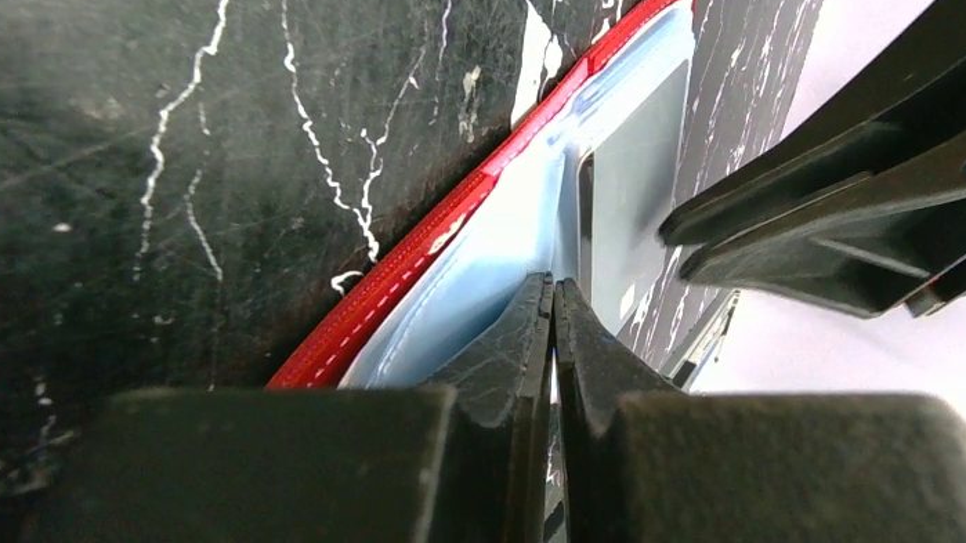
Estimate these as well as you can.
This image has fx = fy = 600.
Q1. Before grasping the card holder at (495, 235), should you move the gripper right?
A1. no

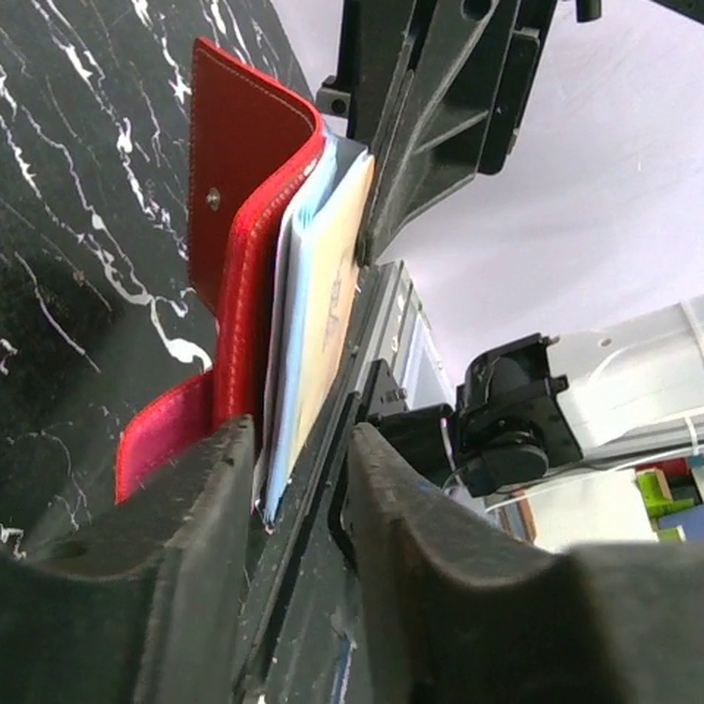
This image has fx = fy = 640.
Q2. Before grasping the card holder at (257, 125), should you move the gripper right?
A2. no

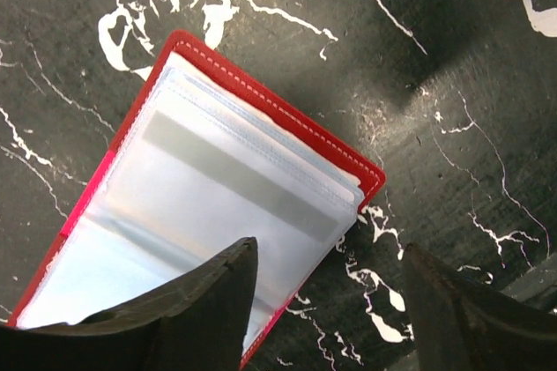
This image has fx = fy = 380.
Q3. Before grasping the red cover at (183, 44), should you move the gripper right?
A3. no

